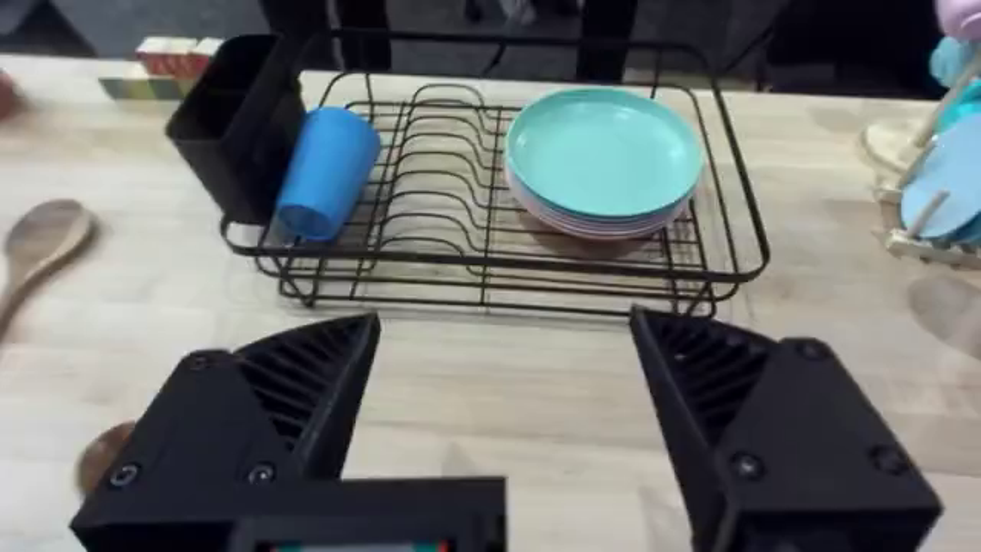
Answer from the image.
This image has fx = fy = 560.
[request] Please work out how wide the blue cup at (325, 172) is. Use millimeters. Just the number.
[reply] 60
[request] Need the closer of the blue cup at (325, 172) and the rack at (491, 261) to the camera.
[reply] rack
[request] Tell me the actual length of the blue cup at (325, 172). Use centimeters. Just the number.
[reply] 11.9
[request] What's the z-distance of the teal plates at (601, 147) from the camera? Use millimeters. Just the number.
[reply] 535
